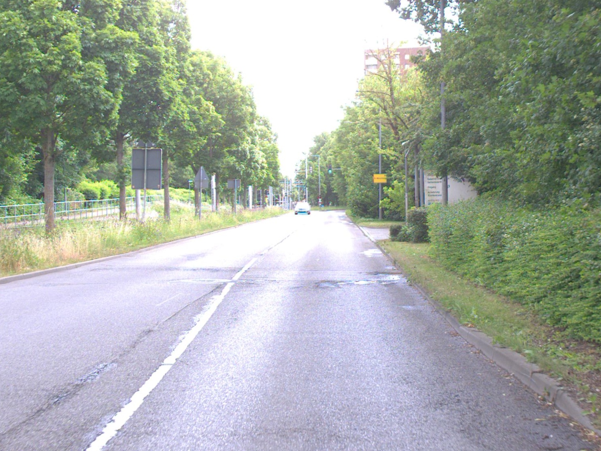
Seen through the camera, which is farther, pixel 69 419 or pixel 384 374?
pixel 384 374

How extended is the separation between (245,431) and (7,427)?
162 centimetres

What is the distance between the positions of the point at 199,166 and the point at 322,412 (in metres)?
65.4

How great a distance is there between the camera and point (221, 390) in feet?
37.6

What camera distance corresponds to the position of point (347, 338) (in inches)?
625

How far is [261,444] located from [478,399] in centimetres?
265

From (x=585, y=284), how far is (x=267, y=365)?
130 inches

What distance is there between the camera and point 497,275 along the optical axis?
2185cm

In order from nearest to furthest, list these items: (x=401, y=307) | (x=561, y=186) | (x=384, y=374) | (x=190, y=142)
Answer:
1. (x=384, y=374)
2. (x=561, y=186)
3. (x=401, y=307)
4. (x=190, y=142)

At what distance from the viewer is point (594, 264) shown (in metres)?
13.3

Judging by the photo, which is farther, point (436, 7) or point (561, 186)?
point (436, 7)

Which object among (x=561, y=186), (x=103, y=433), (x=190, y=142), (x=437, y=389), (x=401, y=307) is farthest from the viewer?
(x=190, y=142)

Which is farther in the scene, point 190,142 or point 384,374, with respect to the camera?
point 190,142

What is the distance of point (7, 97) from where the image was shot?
36994mm

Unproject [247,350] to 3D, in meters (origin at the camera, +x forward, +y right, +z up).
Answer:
(14.52, -0.55, -1.29)

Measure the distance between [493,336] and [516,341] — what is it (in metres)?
1.40

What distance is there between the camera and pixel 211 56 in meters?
64.5

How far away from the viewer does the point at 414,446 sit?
897 cm

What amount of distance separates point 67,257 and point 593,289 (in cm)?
2129

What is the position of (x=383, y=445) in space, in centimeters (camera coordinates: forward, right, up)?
(893, 53, -139)

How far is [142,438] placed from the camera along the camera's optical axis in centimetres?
910

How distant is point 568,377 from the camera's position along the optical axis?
438 inches

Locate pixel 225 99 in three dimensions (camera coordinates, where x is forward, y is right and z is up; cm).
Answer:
(7320, -390, 653)
